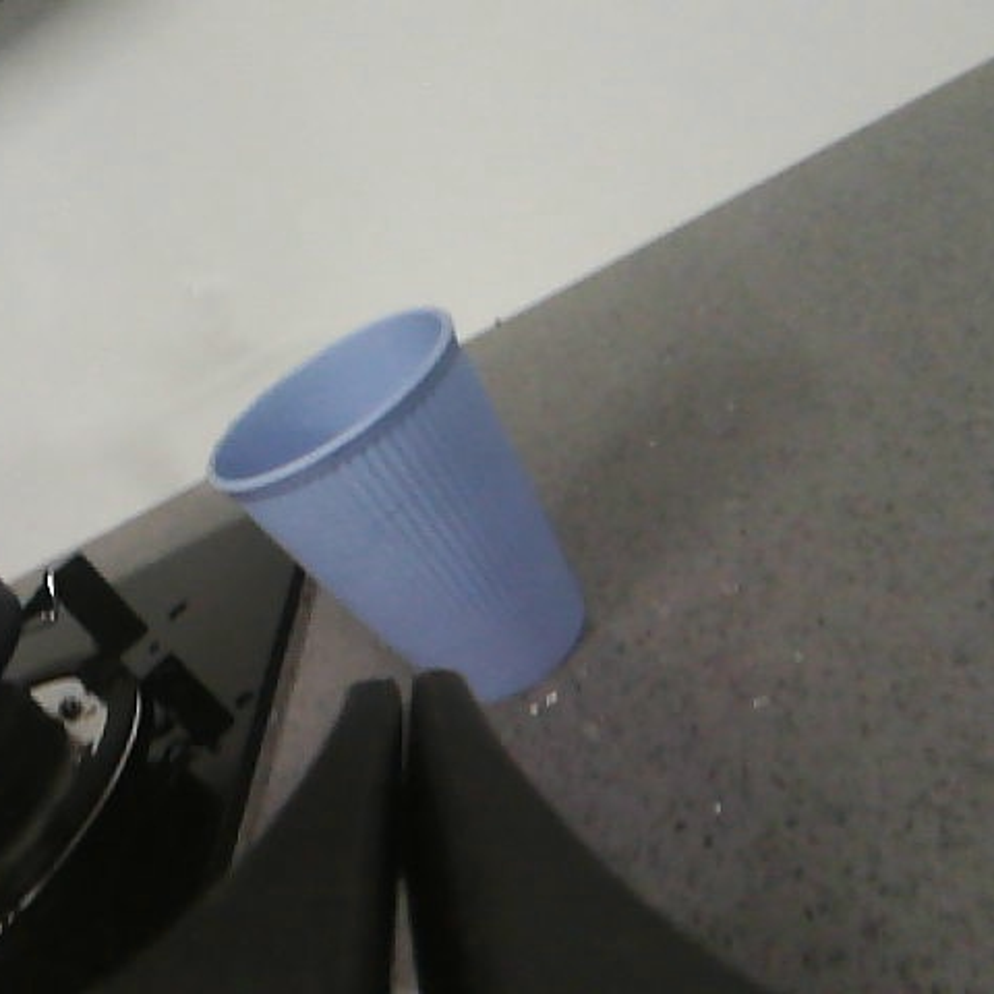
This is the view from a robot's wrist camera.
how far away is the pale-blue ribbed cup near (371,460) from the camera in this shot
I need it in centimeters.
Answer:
In this image, the depth of the pale-blue ribbed cup near (371,460) is roughly 25.5 cm.
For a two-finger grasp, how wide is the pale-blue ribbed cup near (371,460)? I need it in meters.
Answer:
In reality, the pale-blue ribbed cup near (371,460) is 0.067 m wide.
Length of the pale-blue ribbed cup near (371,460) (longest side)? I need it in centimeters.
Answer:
The estimated length of the pale-blue ribbed cup near (371,460) is 11.4 cm.
